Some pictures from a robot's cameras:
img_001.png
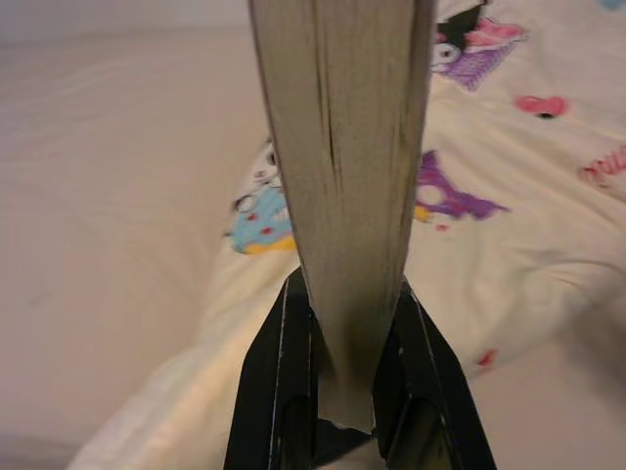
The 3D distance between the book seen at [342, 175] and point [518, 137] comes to 47.6 centimeters.
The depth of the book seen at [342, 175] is 5.9 centimeters.
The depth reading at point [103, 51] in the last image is 86.0 centimeters.
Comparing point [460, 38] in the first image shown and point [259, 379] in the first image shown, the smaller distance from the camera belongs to point [259, 379] in the first image shown.
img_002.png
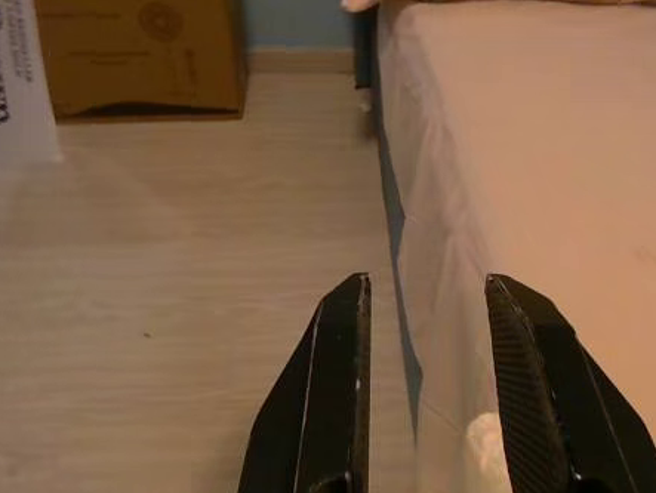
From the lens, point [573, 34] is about 82.2 centimeters away.
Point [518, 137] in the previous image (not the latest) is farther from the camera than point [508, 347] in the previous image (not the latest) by 7.5 centimeters.
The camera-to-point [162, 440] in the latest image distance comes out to 88.1 centimeters.
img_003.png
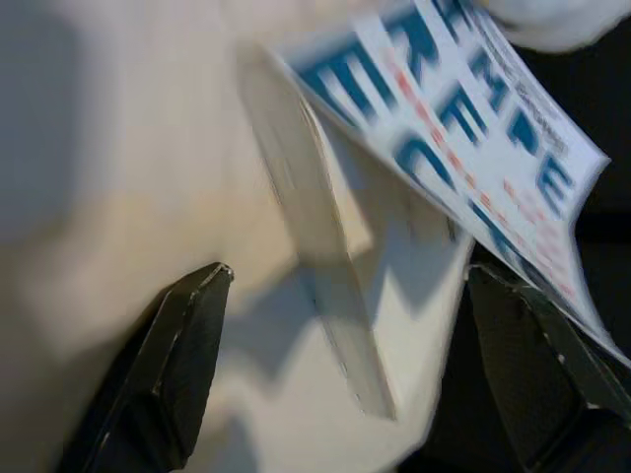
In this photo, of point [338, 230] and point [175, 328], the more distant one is point [338, 230].
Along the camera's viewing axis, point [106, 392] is 6.3 centimeters out.
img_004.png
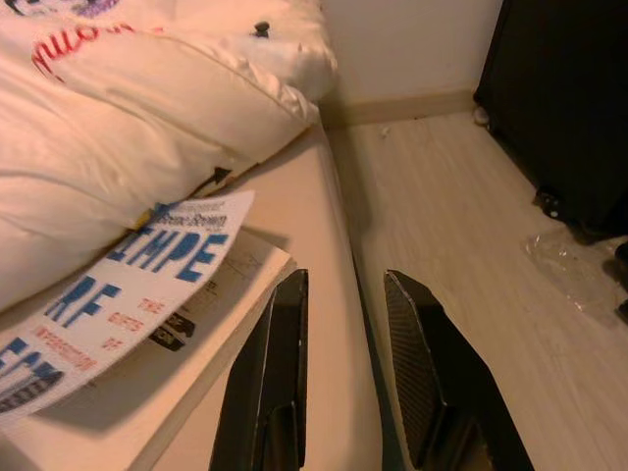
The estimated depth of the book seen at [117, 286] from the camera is 28.5 centimeters.
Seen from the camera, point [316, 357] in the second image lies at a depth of 8.4 centimeters.
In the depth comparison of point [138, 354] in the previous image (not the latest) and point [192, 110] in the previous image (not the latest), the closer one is point [138, 354] in the previous image (not the latest).
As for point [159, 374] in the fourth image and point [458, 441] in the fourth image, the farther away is point [159, 374] in the fourth image.
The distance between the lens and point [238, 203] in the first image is 51.7 centimeters.
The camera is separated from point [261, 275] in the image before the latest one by 11.8 centimeters.
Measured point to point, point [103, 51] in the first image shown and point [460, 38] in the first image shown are 73.4 centimeters apart.
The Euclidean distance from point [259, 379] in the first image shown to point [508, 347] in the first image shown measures 38.4 centimeters.
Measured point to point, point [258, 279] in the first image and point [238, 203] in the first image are 12.6 centimeters apart.
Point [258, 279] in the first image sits 43.7 centimeters from the camera.
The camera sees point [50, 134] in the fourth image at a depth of 29.6 centimeters.
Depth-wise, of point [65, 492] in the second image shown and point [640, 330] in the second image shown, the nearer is point [640, 330] in the second image shown.
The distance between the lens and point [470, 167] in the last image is 95.5 centimeters.
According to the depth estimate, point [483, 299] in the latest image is 75.0 centimeters from the camera.
